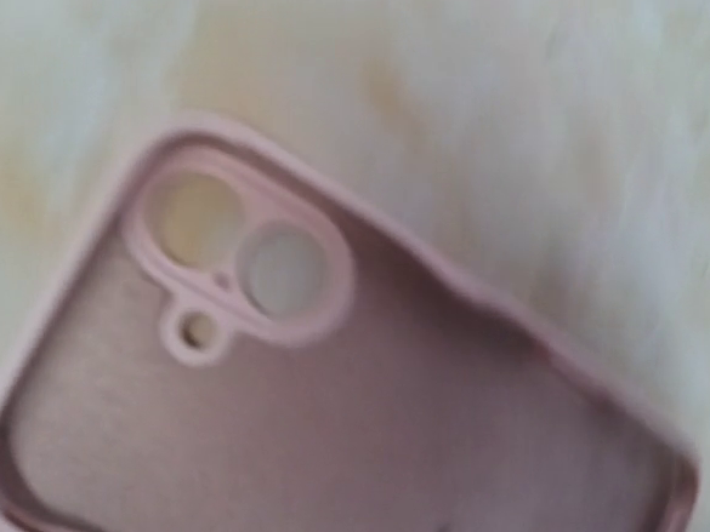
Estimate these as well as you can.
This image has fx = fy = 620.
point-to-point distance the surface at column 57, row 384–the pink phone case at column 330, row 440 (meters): 0.05
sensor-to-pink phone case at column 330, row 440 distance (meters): 0.11
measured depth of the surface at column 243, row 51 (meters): 0.11
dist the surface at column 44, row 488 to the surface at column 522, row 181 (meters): 0.11
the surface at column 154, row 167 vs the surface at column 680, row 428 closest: surface at column 154, row 167
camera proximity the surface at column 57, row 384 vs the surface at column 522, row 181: surface at column 57, row 384
